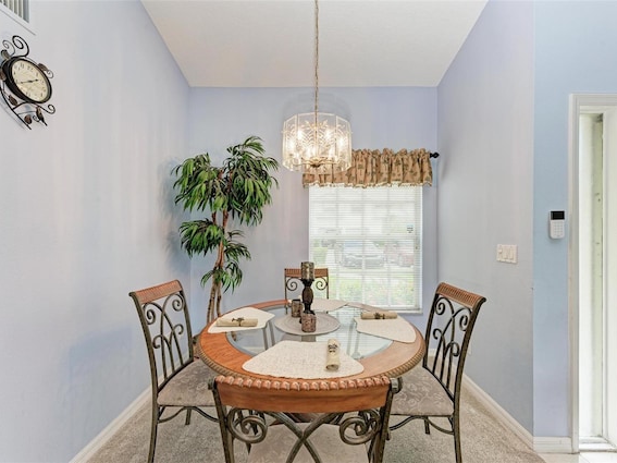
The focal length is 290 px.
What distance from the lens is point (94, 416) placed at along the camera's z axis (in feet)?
5.88

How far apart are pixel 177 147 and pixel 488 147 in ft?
9.48

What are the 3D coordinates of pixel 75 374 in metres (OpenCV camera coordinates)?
(-1.32, 0.81, 1.66)

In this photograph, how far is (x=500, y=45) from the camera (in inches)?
84.9

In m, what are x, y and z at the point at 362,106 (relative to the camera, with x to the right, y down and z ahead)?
(0.62, -1.43, 3.36)

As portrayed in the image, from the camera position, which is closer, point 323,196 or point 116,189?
point 116,189

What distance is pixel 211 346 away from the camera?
1393 millimetres

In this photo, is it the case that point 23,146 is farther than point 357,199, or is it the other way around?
point 357,199

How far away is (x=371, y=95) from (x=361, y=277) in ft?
6.86

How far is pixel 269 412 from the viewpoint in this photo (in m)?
0.78

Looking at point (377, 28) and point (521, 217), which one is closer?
point (521, 217)

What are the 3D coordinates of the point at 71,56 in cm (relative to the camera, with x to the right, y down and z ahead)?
(-133, -98, 165)

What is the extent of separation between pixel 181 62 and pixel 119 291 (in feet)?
7.64

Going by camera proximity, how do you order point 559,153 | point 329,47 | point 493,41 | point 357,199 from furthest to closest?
1. point 357,199
2. point 329,47
3. point 493,41
4. point 559,153

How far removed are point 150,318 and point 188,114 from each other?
2549 millimetres

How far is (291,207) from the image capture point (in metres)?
3.35

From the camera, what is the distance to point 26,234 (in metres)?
1.39

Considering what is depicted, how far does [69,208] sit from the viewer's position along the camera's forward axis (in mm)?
1635

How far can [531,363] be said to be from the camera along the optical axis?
1831 millimetres

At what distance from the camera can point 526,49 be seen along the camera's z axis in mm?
1881

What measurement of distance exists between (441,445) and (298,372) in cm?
139

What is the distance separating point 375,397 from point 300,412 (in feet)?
0.67

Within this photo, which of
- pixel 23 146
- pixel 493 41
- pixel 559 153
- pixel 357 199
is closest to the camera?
pixel 23 146
